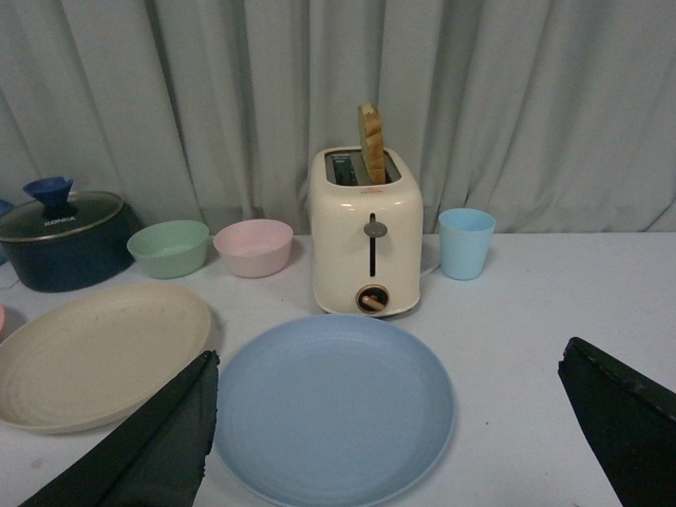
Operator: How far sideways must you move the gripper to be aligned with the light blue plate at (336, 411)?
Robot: left 0.011 meters
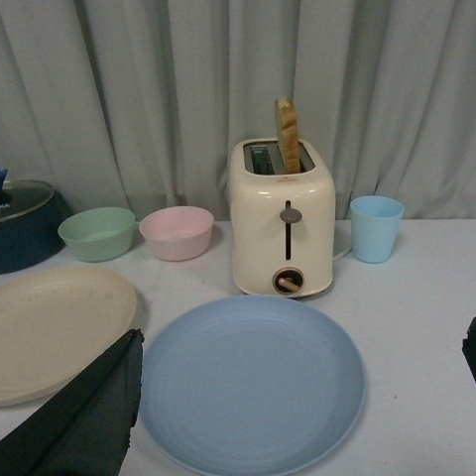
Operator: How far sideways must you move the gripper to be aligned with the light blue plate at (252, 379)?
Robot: left 0.013 meters
